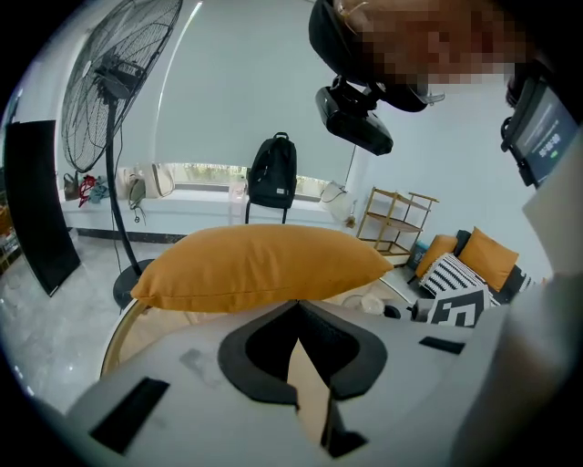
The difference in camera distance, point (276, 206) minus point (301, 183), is -30 cm.
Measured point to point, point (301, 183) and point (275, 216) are 46 cm apart.
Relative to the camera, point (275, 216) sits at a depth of 98 cm.
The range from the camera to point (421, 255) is 112 cm.
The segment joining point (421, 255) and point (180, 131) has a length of 234 cm.
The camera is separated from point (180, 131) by 66 cm.
